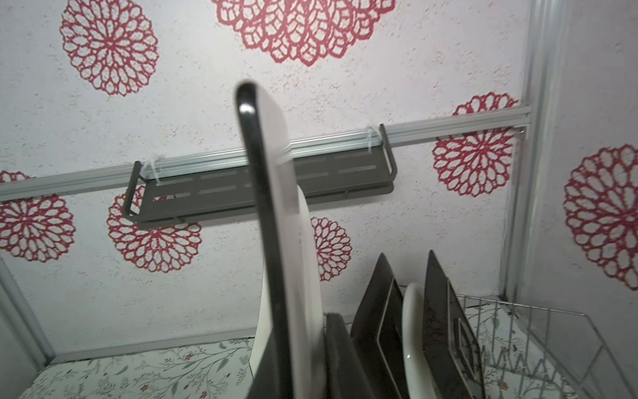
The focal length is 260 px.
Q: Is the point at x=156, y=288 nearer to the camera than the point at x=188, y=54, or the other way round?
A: point at x=188, y=54
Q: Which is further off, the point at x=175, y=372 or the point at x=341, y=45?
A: point at x=175, y=372
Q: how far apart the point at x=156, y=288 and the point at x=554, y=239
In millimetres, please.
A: 890
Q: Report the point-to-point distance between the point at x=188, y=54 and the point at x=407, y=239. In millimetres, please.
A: 590
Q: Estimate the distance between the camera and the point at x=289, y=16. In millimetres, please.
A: 441
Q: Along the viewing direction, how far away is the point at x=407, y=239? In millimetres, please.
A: 634
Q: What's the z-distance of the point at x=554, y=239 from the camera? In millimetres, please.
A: 548
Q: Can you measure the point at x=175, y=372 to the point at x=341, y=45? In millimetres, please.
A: 729
